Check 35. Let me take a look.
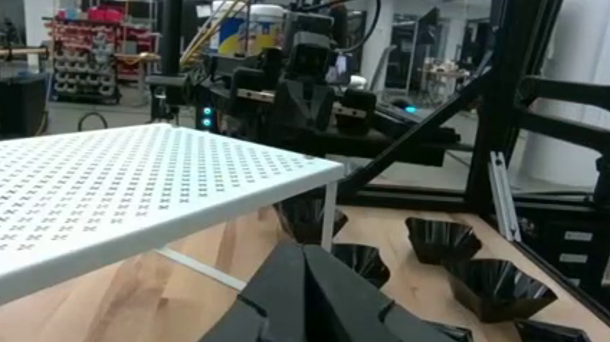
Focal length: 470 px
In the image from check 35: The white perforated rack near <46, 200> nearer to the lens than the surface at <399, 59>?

yes

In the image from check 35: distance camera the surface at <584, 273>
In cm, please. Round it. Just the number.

80

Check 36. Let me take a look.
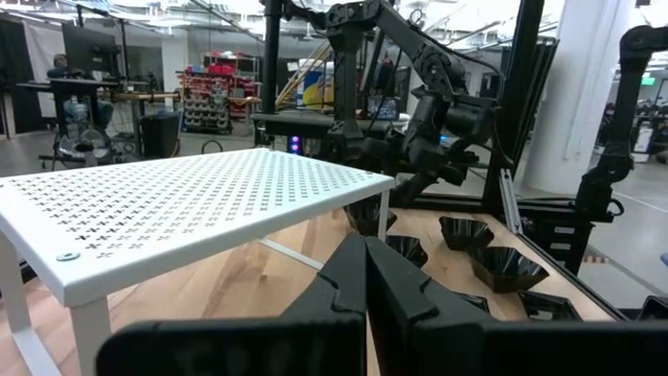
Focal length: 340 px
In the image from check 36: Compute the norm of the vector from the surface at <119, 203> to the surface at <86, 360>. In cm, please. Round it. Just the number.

12

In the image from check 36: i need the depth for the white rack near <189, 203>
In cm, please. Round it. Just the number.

27

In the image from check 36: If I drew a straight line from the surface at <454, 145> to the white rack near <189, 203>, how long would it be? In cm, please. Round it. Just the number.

45

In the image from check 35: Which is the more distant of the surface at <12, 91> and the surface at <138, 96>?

surface at <138, 96>

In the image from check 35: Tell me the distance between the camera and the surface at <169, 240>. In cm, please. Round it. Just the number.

25

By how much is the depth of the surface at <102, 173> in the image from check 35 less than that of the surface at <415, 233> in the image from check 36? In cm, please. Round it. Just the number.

32

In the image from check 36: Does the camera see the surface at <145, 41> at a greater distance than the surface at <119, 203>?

yes

